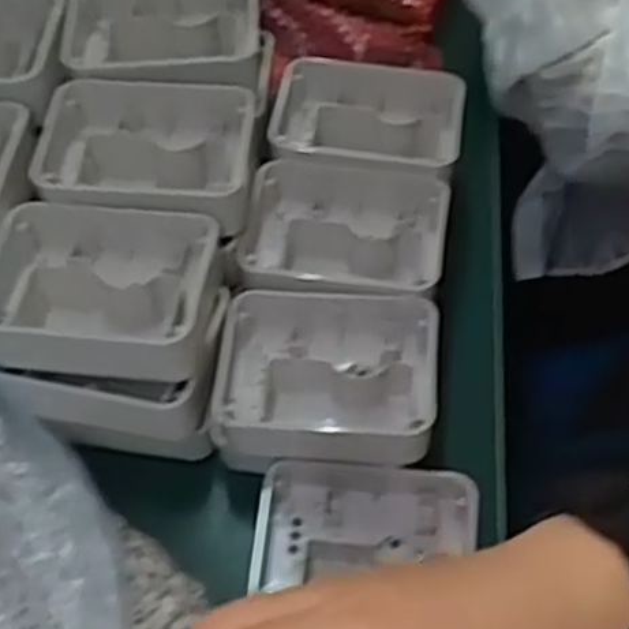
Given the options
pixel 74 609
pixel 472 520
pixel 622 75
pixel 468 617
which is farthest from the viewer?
pixel 622 75

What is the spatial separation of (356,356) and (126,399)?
0.510ft

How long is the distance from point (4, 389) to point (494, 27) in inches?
17.27

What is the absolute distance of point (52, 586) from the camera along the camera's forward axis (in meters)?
0.499

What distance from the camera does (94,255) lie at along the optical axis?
59.0 centimetres

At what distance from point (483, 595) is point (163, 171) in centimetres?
40.0

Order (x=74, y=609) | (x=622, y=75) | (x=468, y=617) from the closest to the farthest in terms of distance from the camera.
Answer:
(x=468, y=617)
(x=74, y=609)
(x=622, y=75)

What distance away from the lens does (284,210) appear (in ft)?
2.128

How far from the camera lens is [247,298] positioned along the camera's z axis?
0.586 m

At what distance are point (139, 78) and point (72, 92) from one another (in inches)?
1.77

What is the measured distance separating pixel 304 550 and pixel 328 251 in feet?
0.640

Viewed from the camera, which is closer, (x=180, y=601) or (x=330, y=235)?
(x=180, y=601)

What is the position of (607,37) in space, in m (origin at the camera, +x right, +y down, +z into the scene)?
(0.207, -0.194, 0.665)

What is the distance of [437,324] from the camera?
0.572 m

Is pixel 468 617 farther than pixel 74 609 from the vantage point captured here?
No

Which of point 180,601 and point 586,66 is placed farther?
point 586,66

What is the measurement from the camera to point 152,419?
0.540 meters

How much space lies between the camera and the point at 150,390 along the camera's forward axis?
1.742 ft

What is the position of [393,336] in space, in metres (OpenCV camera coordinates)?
(0.051, 0.015, 0.589)

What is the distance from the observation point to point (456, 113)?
0.674 metres

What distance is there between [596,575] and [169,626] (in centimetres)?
30.1

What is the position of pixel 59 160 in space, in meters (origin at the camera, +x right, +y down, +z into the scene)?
(-0.171, -0.102, 0.631)

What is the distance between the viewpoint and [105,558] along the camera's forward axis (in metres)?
0.506
